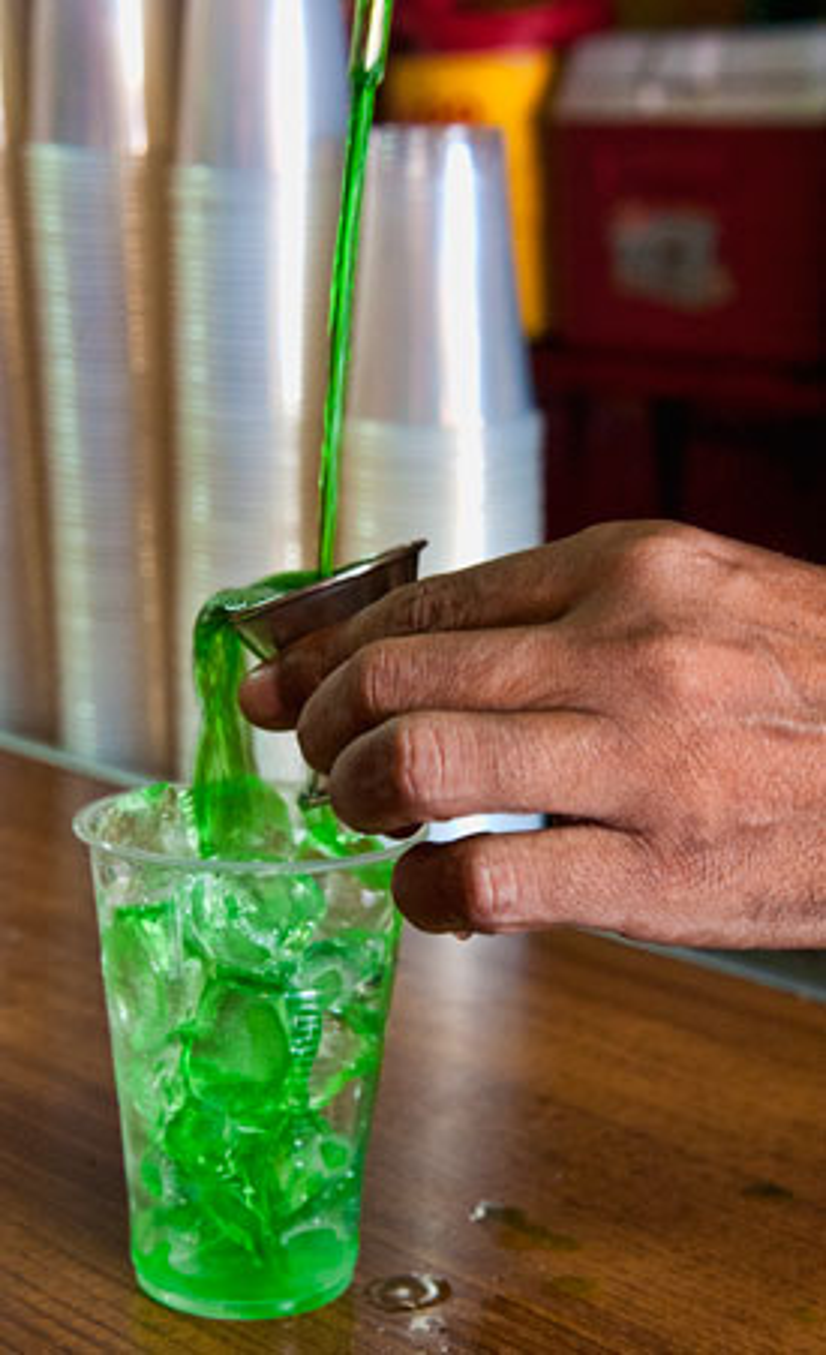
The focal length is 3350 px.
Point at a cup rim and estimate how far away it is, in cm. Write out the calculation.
Location: (217, 860)
Edge pixels: (73, 830), (416, 845)
Size in pixels = √((416 - 73)² + (845 - 830)²) = 343 px
True size ≈ 8.4 cm
Depth = focal length · true size / size in pixels = 3350 · 8.4 / 343 = 82.0 cm
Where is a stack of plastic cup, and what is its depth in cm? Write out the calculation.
Location: (440, 365)
Edge pixels: (434, 130), (458, 833)
Size in pixels = √((458 - 434)² + (833 - 130)²) = 703 px
True size ≈ 25.9 cm
Depth = focal length · true size / size in pixels = 3350 · 25.9 / 703 = 123.4 cm
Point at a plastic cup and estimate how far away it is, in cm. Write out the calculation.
Location: (238, 1053)
Edge pixels: (184, 794), (262, 1317)
Size in pixels = √((262 - 184)² + (1317 - 794)²) = 529 px
True size ≈ 12.8 cm
Depth = focal length · true size / size in pixels = 3350 · 12.8 / 529 = 81.1 cm
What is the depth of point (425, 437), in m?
1.232
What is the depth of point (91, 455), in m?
1.366
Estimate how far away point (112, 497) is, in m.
1.369
